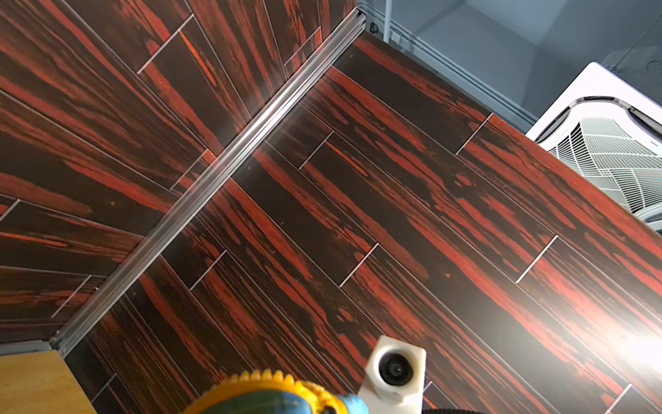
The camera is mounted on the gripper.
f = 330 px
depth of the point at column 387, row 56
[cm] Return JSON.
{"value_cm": 76.4}
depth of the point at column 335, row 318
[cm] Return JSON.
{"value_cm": 61.1}
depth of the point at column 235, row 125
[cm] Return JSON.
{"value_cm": 68.8}
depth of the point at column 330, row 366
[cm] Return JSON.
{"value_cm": 58.8}
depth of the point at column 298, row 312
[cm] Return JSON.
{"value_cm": 62.1}
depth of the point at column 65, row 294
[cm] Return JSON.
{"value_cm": 58.5}
